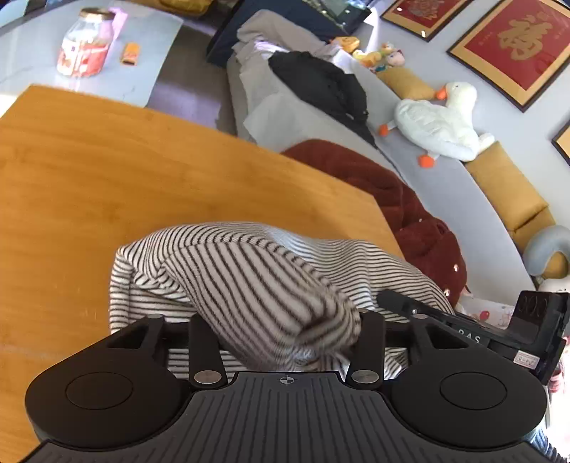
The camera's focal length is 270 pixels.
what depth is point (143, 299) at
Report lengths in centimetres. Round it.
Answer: 12 centimetres
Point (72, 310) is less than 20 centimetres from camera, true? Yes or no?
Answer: yes
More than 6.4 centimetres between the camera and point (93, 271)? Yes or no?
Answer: yes
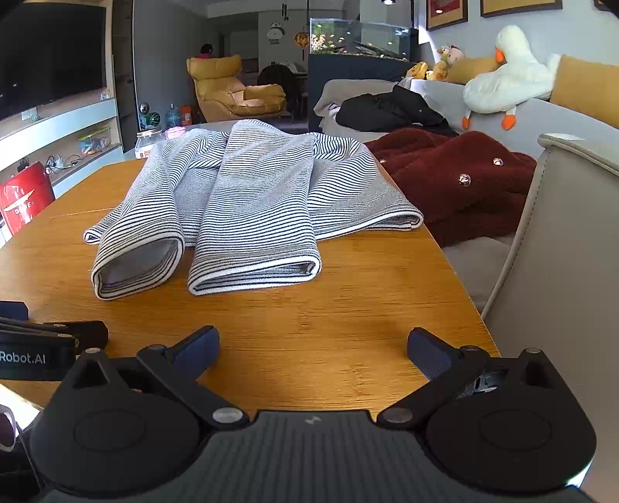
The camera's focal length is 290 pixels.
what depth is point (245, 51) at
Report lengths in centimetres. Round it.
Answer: 487 centimetres
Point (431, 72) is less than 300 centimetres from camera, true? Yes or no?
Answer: yes
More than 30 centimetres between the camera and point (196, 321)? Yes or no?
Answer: no
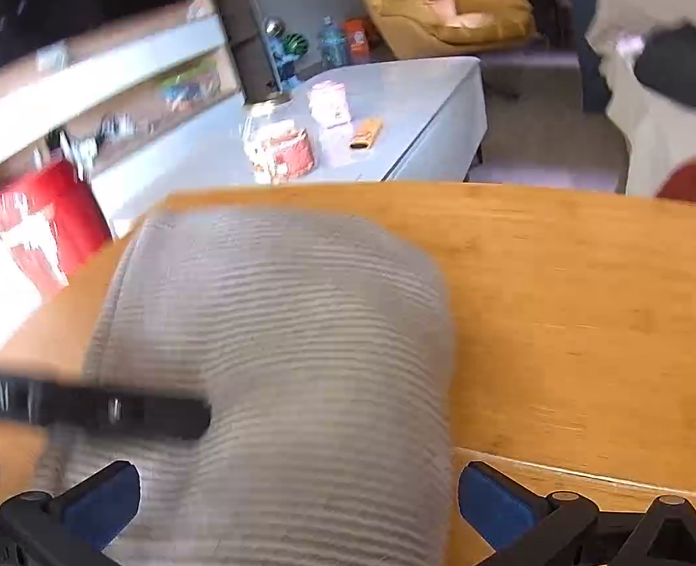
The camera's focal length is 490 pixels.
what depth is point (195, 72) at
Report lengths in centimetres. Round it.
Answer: 268 centimetres
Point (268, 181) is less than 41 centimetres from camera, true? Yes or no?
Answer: no
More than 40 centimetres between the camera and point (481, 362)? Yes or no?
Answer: no
